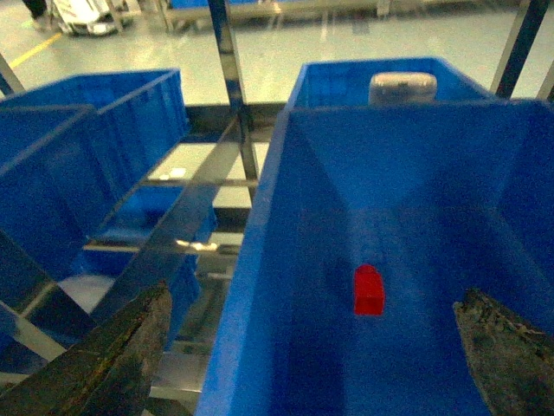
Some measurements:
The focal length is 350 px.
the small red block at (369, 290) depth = 395 millimetres.
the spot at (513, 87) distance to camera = 803 millimetres.
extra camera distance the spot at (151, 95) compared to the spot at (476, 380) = 677 millimetres.
